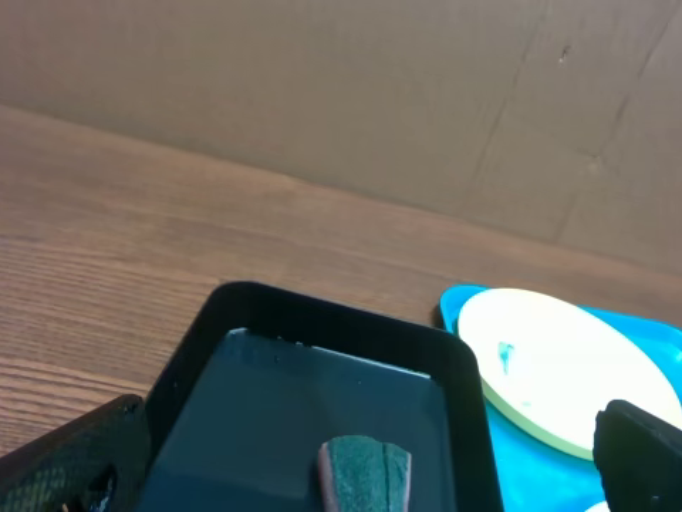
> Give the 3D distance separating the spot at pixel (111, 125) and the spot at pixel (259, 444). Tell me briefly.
Roughly 49.6 cm in a straight line.
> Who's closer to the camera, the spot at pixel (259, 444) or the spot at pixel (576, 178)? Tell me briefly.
The spot at pixel (259, 444) is in front.
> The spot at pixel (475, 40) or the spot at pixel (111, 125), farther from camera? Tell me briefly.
The spot at pixel (111, 125) lies farther out.
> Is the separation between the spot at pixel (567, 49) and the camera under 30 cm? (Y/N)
N
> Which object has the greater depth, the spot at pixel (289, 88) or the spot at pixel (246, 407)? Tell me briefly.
The spot at pixel (289, 88) lies farther out.
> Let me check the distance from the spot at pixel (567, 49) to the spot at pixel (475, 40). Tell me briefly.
Somewhere around 11.0 cm.
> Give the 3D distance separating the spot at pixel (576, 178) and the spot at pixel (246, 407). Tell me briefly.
roughly 52.3 cm
